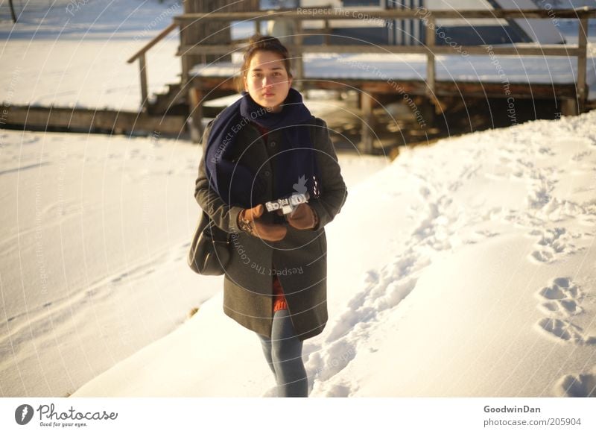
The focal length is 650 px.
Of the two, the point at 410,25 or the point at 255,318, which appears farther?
the point at 410,25

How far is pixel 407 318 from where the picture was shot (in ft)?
12.1

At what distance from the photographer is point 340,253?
4.80m

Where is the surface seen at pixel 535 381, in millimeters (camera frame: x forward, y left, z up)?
(3078, -1121, -776)

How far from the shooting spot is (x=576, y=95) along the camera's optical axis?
782 cm

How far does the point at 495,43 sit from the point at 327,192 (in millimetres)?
9669

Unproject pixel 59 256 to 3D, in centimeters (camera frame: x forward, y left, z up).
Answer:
(603, 221, -37)

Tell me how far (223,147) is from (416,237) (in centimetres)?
252

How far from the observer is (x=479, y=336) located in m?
3.37

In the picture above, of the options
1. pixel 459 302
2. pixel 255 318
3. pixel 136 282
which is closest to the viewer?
pixel 255 318

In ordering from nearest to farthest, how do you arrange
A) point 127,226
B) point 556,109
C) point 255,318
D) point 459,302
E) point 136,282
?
point 255,318 → point 459,302 → point 136,282 → point 127,226 → point 556,109

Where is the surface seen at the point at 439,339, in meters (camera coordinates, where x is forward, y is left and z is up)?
(3.45, -0.75, -0.65)

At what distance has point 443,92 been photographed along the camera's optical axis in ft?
28.0

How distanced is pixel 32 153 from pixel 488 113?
6.70 metres

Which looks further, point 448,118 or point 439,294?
point 448,118

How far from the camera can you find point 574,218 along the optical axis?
14.0 feet

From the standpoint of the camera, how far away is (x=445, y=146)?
7.05 metres

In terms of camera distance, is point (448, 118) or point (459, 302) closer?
point (459, 302)

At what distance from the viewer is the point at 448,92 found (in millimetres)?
8469

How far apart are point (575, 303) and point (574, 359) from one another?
0.44 meters

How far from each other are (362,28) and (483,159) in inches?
279

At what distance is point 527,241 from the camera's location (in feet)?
13.4

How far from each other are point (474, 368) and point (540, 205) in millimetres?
1812
